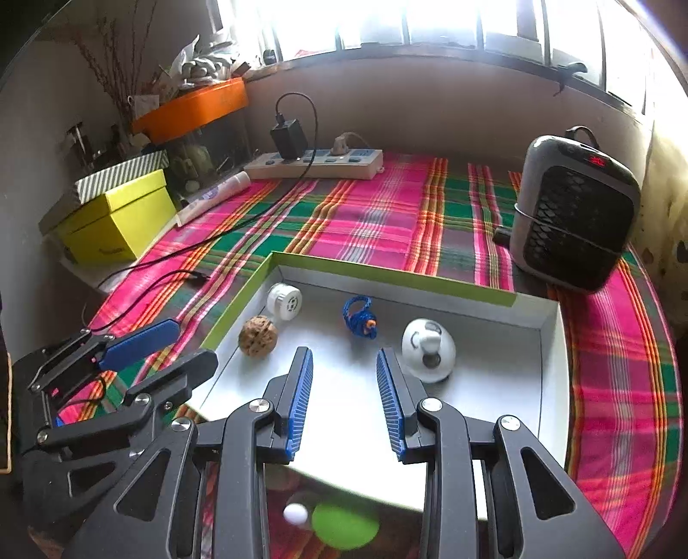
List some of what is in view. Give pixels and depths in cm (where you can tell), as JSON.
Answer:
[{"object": "brown walnut", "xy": [258, 336], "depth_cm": 18.0}, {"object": "green disc", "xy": [344, 526]}, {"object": "small white jar", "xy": [284, 299], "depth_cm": 19.9}, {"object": "white ball", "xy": [295, 514], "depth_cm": 9.5}, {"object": "blue cord toy", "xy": [360, 317]}, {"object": "white round gadget", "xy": [428, 351], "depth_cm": 15.7}]

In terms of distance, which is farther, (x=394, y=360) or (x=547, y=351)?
(x=547, y=351)

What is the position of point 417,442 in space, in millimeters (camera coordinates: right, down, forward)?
(22, 45, 66)

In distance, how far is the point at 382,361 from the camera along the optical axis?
0.11 meters

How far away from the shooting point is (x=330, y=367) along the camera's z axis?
183mm

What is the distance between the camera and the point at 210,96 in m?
0.36

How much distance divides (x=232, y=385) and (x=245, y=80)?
0.62 metres

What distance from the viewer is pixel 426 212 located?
11.71 inches

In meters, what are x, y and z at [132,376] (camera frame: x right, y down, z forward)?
(-0.213, 0.089, 0.195)

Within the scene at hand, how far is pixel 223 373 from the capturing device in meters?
0.19

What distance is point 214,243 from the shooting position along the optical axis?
0.32m

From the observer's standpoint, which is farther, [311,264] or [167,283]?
[167,283]

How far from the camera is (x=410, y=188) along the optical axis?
1.136 ft

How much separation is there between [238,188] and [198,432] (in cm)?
43.0

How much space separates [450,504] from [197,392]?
0.19 m

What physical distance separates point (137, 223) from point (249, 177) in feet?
0.75

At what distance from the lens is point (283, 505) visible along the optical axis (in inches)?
4.70

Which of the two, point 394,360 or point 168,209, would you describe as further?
point 168,209
